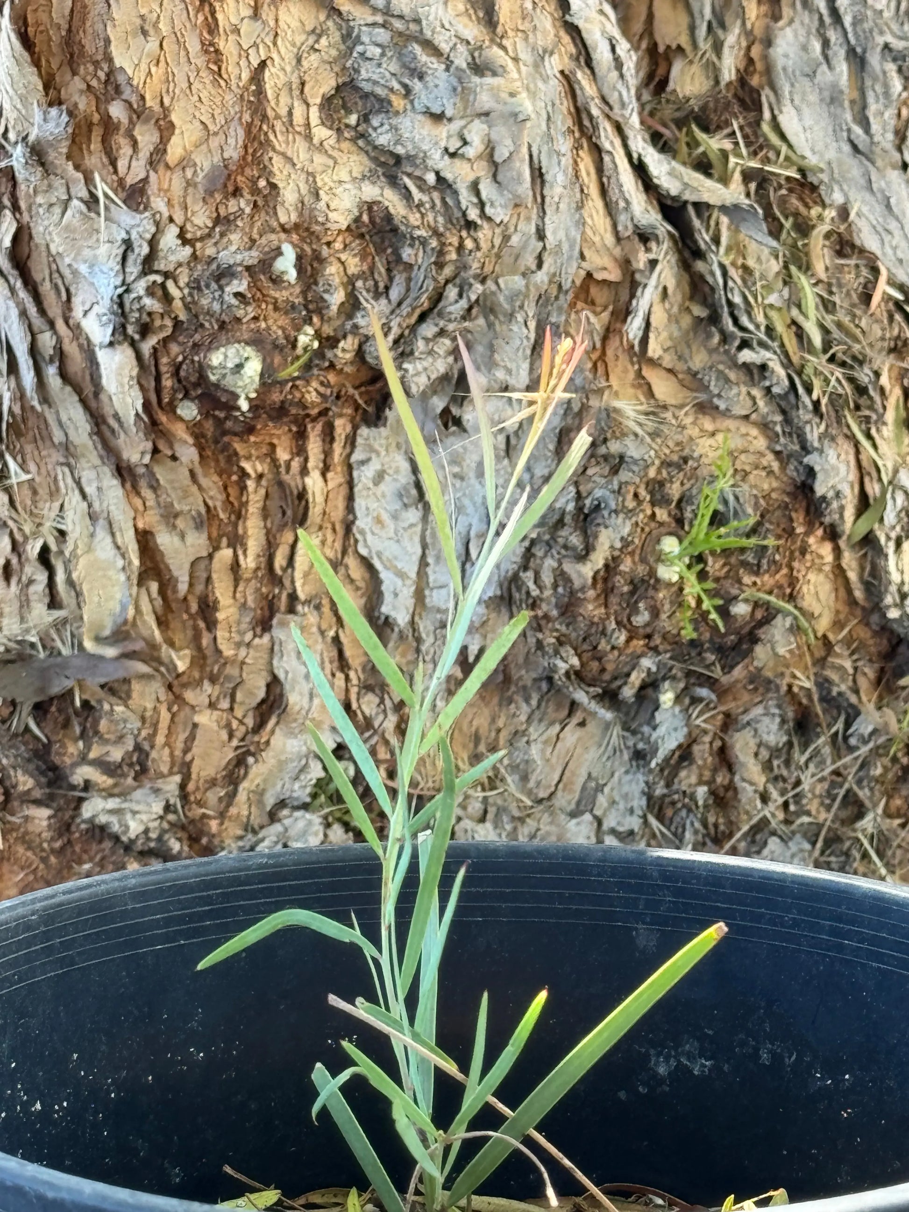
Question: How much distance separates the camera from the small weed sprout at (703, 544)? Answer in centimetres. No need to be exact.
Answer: roughly 61 centimetres

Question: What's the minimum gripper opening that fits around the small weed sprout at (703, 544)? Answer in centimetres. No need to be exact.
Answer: roughly 4 centimetres

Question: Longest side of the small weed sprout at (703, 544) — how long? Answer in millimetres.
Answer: roughly 75 millimetres

